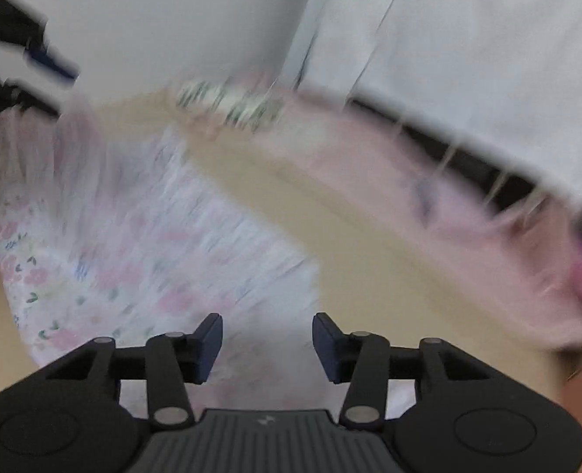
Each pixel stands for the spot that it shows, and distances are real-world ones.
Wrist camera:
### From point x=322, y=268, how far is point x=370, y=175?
approx. 27.6 centimetres

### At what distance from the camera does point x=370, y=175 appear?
approx. 55.6 centimetres

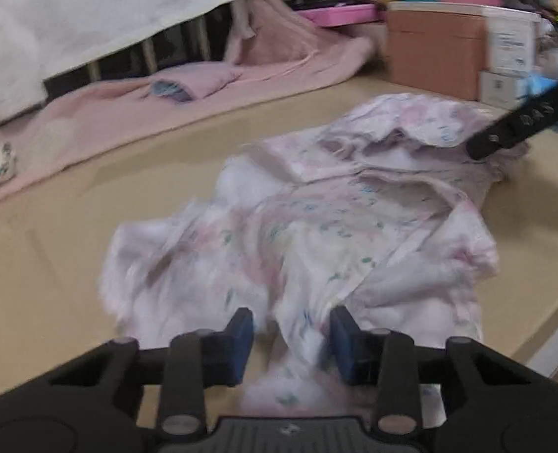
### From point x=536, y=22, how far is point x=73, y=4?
approx. 81.5 centimetres

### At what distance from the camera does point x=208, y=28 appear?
approx. 76.8 centimetres

